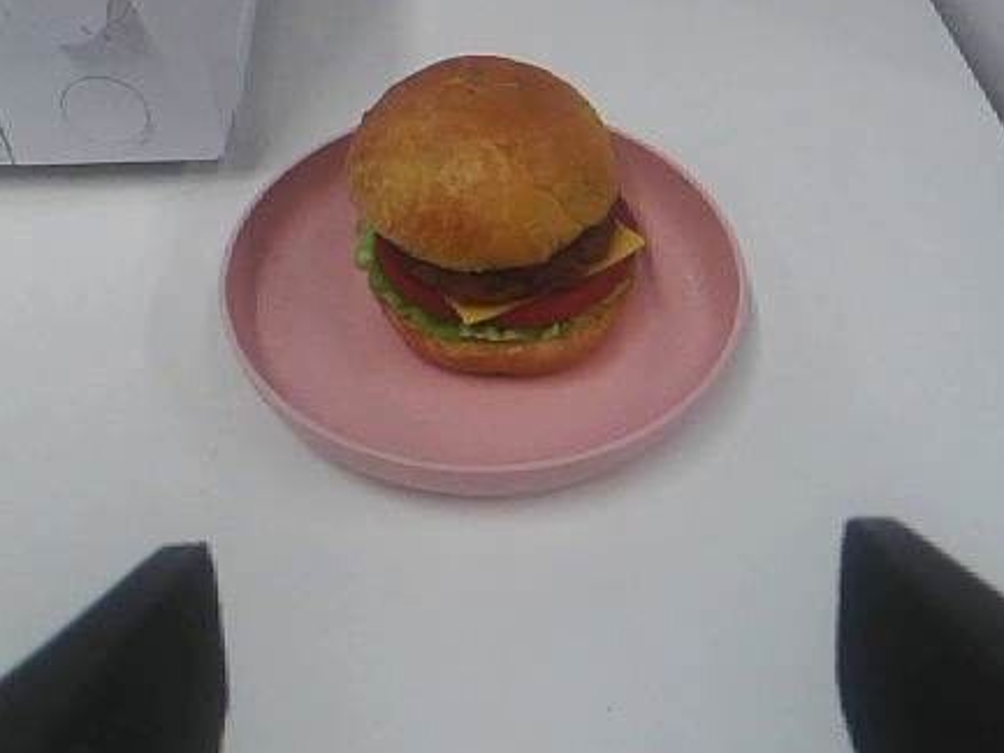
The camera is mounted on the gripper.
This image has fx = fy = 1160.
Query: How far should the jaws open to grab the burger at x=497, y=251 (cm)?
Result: 10.6 cm
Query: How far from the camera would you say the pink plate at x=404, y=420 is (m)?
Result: 0.436 m
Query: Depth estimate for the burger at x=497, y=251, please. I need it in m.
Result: 0.410 m
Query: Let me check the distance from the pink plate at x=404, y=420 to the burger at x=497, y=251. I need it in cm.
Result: 7.6 cm
